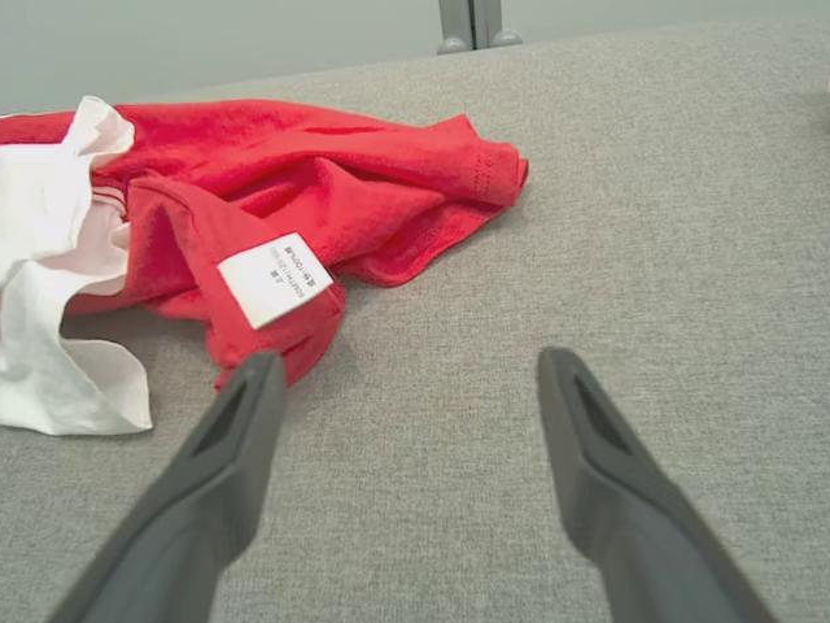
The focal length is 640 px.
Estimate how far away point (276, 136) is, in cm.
29.9
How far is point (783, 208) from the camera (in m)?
0.27
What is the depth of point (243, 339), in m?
0.21
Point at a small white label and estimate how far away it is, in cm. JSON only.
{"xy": [274, 273], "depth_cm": 22.3}
